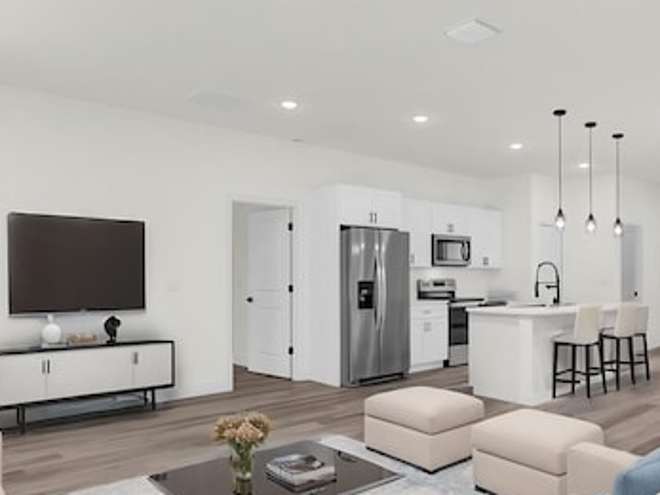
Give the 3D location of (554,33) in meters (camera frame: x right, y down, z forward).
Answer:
(1.46, -1.38, 3.60)

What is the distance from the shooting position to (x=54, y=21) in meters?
3.90

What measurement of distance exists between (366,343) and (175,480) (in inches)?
161

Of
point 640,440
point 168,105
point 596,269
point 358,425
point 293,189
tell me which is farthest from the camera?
point 596,269

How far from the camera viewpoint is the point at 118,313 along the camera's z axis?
5673mm

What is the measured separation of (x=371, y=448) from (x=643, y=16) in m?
3.32

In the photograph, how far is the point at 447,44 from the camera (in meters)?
3.88

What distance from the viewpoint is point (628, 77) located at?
14.1 ft

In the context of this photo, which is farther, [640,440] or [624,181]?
[624,181]

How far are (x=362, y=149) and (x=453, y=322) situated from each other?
2.68 meters

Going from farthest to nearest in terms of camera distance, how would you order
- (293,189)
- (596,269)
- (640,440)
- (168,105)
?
1. (596,269)
2. (293,189)
3. (168,105)
4. (640,440)

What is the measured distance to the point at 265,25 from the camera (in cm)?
377

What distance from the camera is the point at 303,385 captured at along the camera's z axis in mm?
6603

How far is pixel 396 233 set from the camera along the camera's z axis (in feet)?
23.0

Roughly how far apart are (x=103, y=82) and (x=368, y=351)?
373 centimetres

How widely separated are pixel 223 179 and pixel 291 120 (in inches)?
39.8

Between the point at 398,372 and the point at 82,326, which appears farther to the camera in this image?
the point at 398,372

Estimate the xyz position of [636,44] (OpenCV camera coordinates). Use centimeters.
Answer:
(208, -138, 370)

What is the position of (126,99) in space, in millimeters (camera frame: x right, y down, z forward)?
(-1753, -1286, 5461)

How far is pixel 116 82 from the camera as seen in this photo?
16.4ft

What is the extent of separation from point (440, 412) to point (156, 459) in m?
1.98

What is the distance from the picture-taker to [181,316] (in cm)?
599

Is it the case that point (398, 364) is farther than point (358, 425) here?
Yes
